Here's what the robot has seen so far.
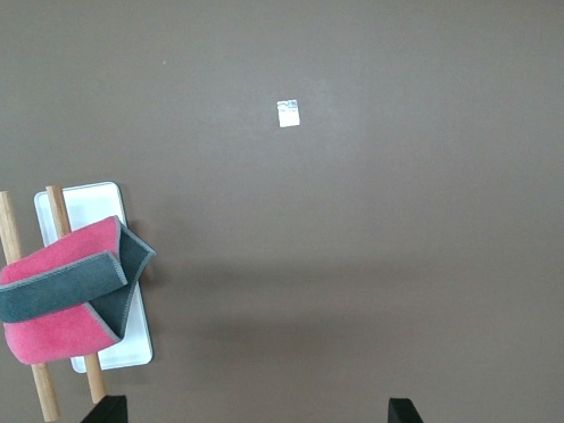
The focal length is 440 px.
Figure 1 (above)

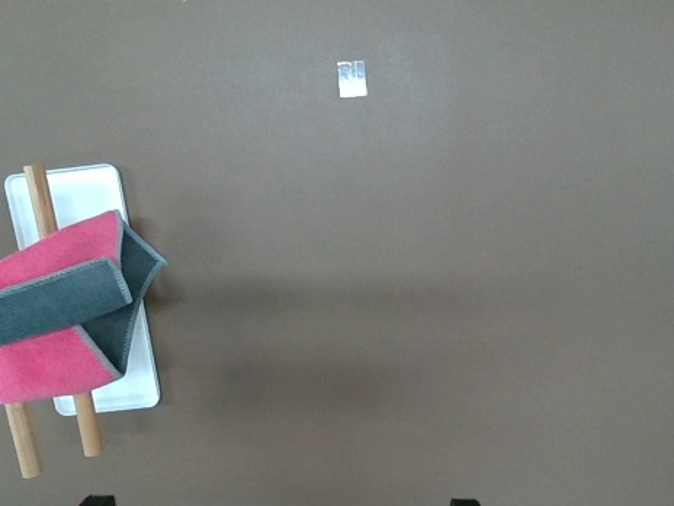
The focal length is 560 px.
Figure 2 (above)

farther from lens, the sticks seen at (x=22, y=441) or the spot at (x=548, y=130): The spot at (x=548, y=130).
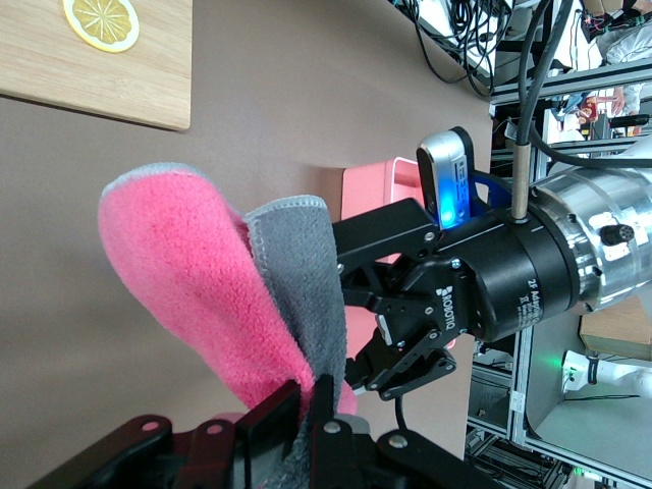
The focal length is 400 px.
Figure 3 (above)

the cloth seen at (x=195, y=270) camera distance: 14.4 cm.
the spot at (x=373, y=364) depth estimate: 27.2 cm.
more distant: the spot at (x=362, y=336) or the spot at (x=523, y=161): The spot at (x=362, y=336).
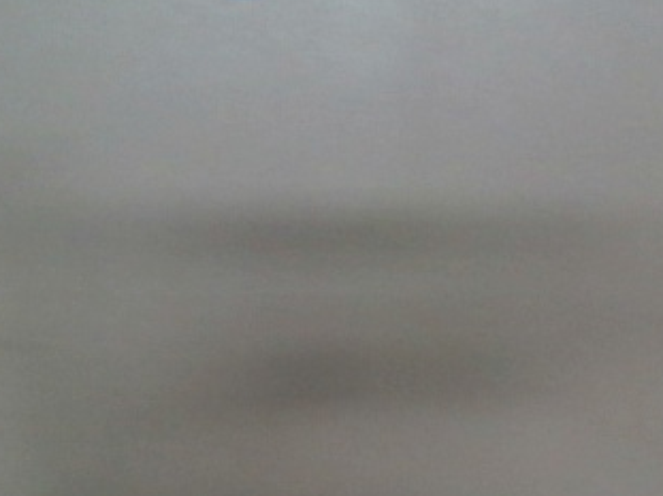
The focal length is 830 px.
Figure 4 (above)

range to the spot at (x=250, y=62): 49.3 cm.
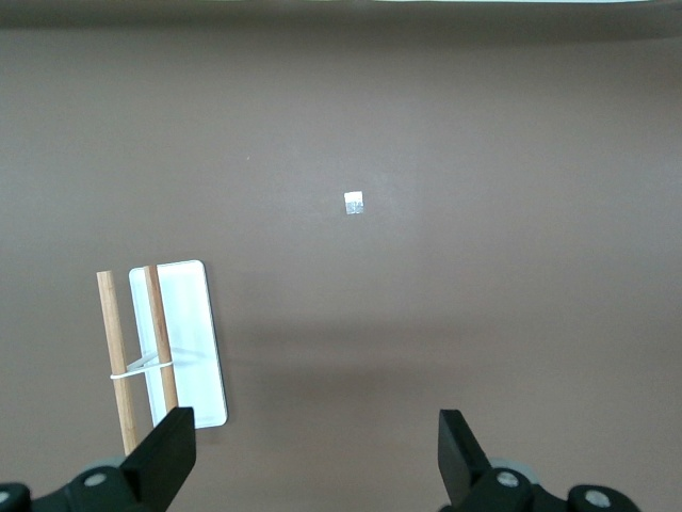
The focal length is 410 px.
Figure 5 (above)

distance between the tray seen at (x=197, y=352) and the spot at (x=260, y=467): 19.4 cm.
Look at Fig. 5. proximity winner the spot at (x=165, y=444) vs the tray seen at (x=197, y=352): The spot at (x=165, y=444).
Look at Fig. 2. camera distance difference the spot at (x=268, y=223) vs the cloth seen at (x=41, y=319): 12.8 cm.
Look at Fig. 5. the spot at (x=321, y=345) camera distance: 59.4 cm.
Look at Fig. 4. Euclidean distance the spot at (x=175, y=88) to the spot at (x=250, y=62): 4.6 cm.
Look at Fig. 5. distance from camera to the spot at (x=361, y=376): 59.6 cm.
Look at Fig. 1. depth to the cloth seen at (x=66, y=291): 43.9 cm.
